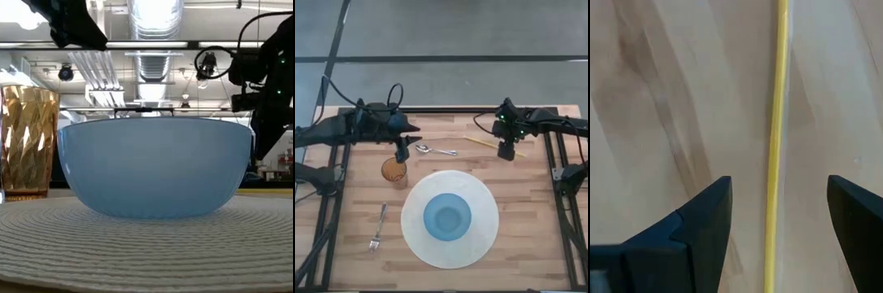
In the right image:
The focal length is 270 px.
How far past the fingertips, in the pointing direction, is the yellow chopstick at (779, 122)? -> 7 centimetres from the fingertips.
